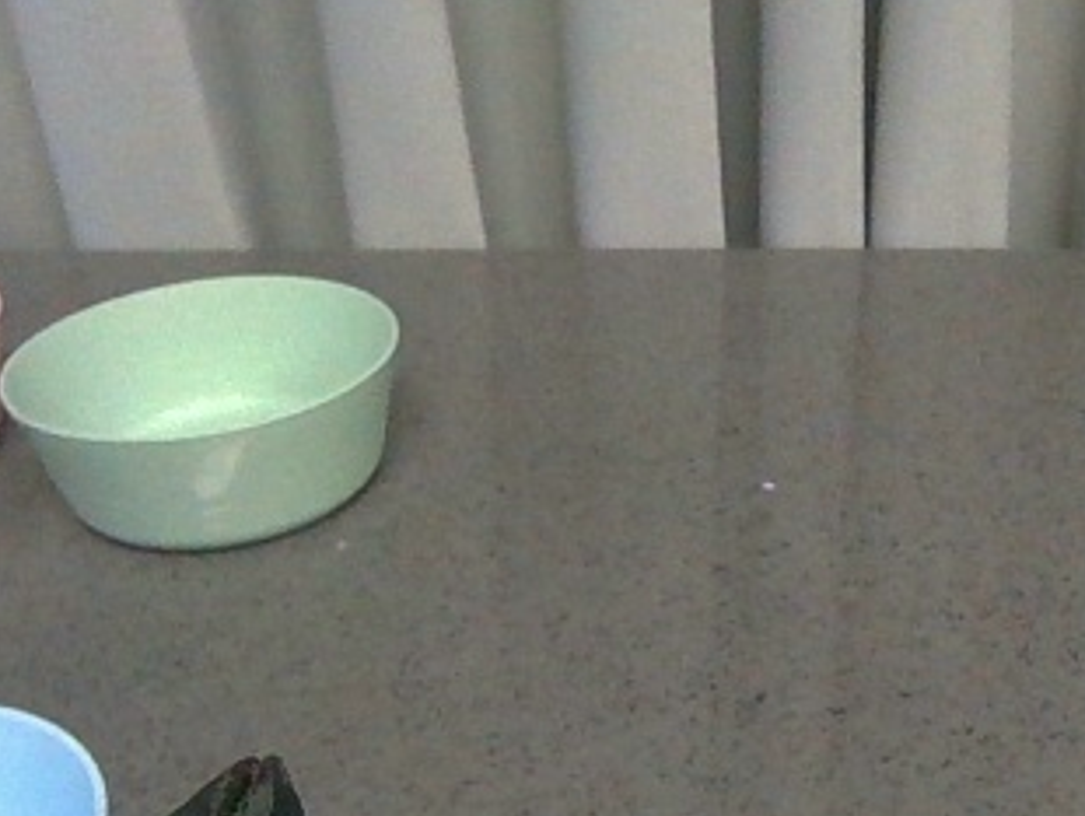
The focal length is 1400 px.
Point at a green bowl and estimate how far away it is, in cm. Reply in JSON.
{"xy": [260, 457], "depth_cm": 39.5}
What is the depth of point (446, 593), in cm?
39.5
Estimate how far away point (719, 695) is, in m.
0.355
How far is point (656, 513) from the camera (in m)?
0.433
